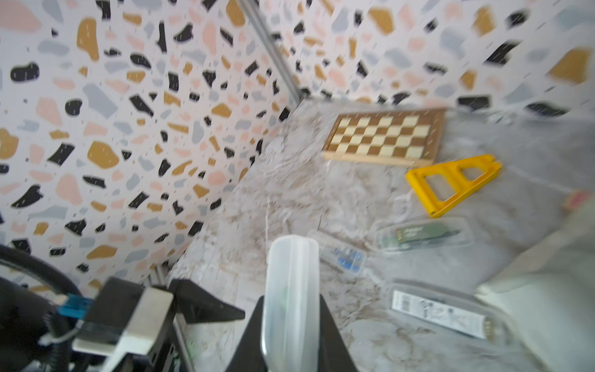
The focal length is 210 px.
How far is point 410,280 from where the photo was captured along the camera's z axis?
0.341 meters

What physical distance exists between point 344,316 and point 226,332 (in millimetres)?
255

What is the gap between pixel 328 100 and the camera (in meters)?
0.703

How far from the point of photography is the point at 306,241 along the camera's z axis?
0.083 m

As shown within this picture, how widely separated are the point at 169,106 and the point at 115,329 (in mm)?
575

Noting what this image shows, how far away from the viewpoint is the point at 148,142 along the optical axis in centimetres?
56.0

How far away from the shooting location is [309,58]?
63.3 centimetres

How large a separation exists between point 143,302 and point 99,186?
0.551 metres

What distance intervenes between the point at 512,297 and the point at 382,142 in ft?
1.000

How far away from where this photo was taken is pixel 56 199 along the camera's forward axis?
1.569 ft

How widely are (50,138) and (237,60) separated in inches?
18.90

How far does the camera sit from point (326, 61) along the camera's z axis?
1.973ft

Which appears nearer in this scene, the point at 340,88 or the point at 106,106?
the point at 106,106

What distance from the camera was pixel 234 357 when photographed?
2.46 inches

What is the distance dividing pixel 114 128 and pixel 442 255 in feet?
2.400

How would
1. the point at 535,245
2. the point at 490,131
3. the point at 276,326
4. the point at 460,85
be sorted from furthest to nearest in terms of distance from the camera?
the point at 460,85
the point at 490,131
the point at 535,245
the point at 276,326

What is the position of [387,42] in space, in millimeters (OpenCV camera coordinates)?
(190, -286, 457)

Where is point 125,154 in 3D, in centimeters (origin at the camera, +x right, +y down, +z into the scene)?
(-44.6, -7.6, 53.6)

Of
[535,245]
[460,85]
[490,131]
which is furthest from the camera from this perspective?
[460,85]

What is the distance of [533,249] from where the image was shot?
0.288 m

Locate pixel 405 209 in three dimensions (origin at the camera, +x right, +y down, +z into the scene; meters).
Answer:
(0.198, 0.040, 0.400)

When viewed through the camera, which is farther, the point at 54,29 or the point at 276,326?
the point at 54,29
